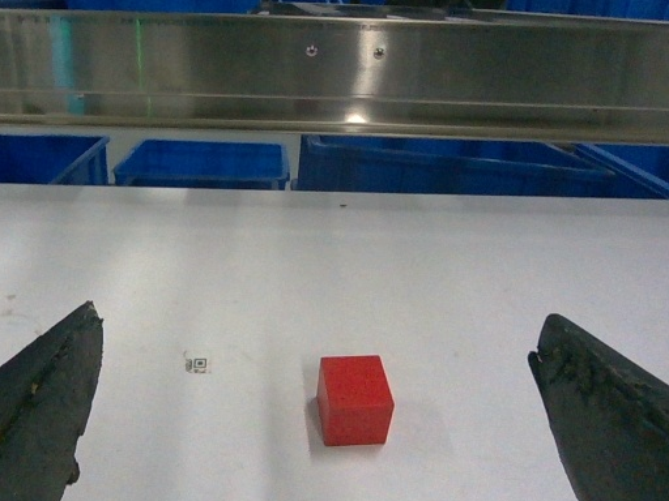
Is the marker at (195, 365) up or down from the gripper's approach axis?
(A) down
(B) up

A

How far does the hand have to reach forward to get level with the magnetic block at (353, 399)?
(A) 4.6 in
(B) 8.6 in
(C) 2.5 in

A

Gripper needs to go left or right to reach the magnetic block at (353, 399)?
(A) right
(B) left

A

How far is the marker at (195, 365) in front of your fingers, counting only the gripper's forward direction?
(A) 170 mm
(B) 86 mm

A

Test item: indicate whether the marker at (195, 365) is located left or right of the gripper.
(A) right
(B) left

B

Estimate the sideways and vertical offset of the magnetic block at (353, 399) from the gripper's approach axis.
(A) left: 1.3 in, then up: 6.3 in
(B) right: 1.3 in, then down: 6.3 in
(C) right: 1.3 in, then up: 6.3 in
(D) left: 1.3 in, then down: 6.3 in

B

